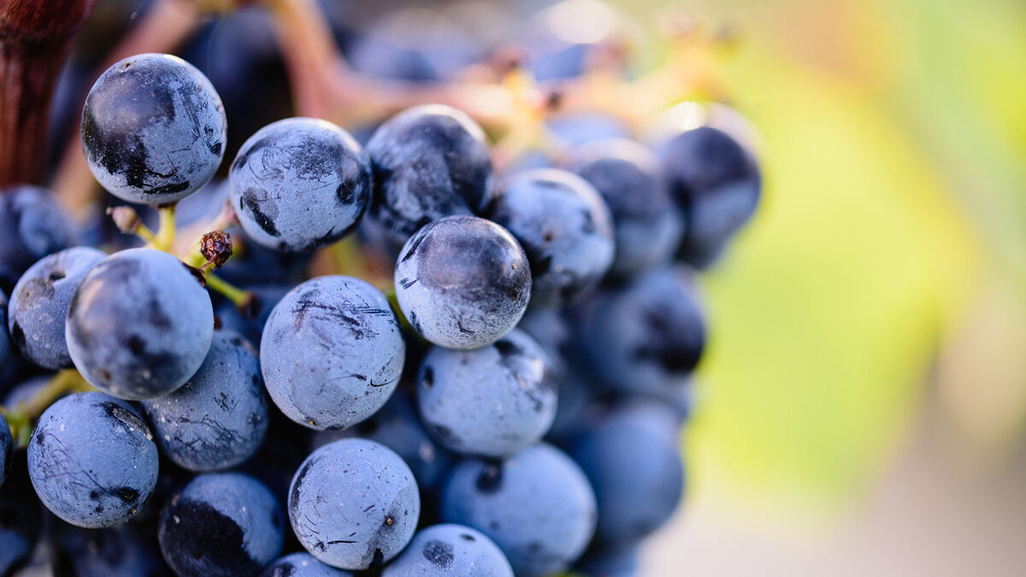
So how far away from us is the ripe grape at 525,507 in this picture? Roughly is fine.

Around 0.08 m.

